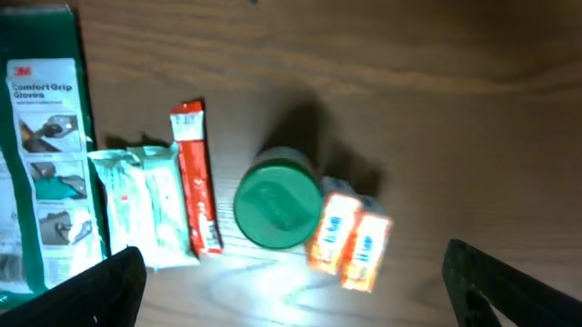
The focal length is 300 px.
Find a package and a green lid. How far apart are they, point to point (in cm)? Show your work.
Package: pixel (138, 172), depth: about 27.3 cm
Green lid: pixel (277, 198), depth: about 20.9 cm
Difference across the image: about 13.3 cm
Depth difference = 27.3 - 20.9 = 6.4 cm
Distance = sqrt(difference across the image^2 + depth difference^2) = sqrt(13.3^2 + 6.4^2) = 14.8 cm
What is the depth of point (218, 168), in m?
0.295
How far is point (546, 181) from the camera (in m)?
0.289
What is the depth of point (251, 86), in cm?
27.9
